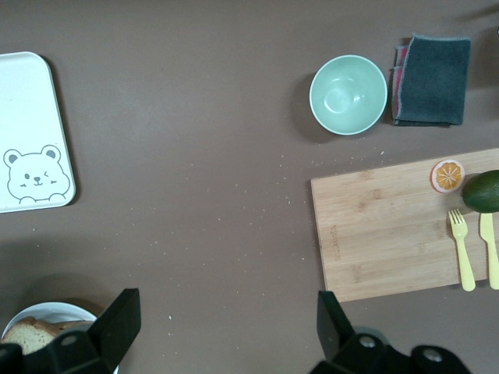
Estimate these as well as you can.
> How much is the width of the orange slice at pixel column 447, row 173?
Around 5.5cm
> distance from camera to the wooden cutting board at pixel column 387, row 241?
Around 54.0cm
